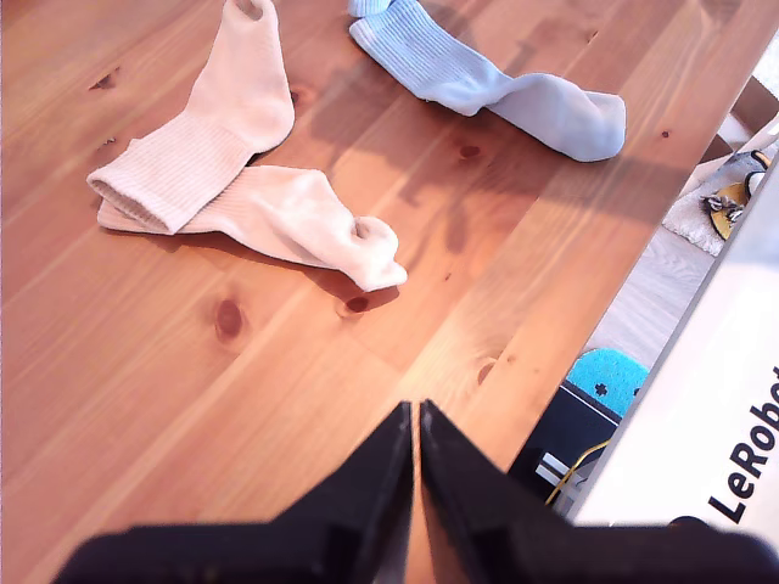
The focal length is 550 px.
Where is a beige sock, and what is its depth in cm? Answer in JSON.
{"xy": [285, 213], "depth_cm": 37.5}
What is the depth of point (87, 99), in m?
0.420
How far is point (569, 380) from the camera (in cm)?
113.3
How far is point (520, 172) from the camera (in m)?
0.429
